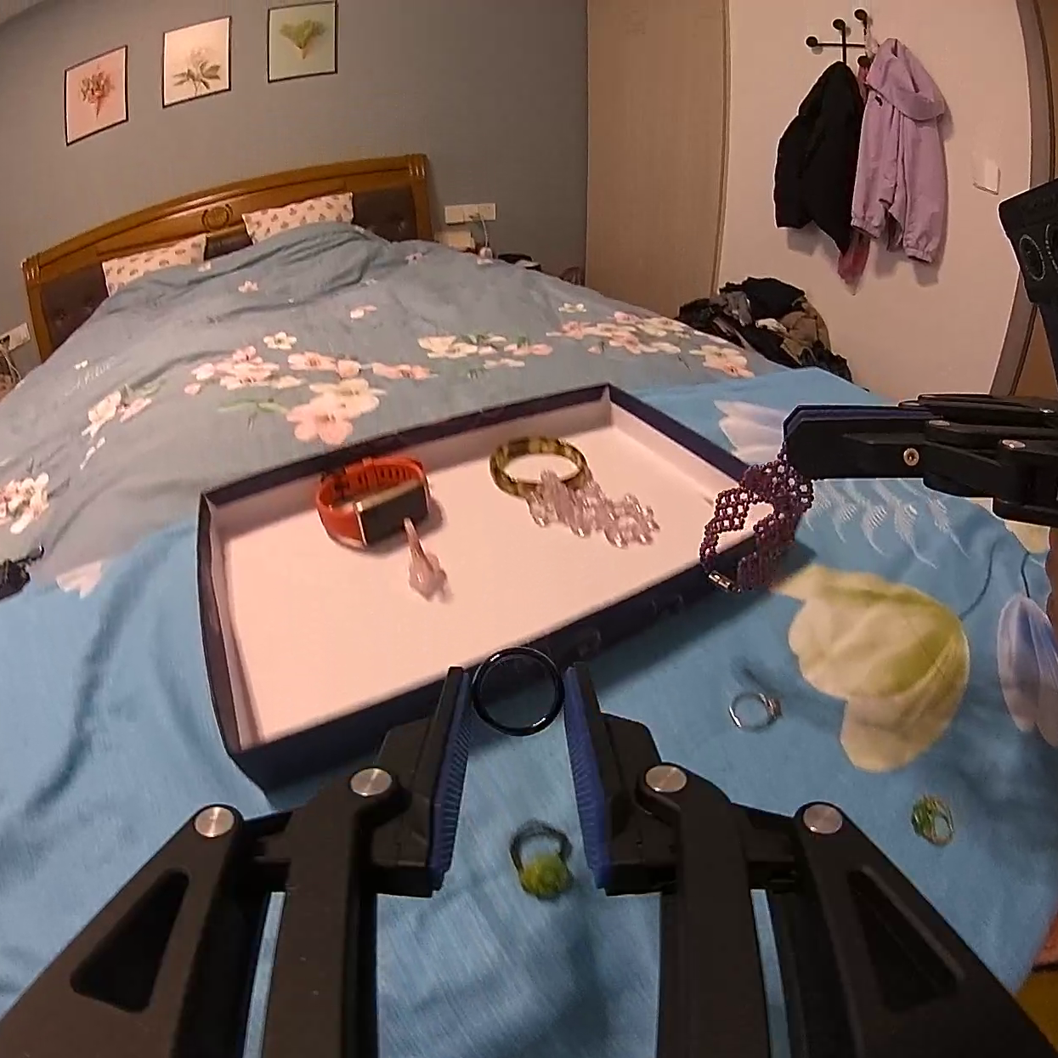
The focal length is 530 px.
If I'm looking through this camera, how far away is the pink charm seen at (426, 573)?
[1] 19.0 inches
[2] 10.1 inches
[2] 10.1 inches
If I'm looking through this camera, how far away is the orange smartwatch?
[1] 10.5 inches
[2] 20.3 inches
[1] 10.5 inches
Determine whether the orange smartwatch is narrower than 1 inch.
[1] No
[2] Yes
[1] No
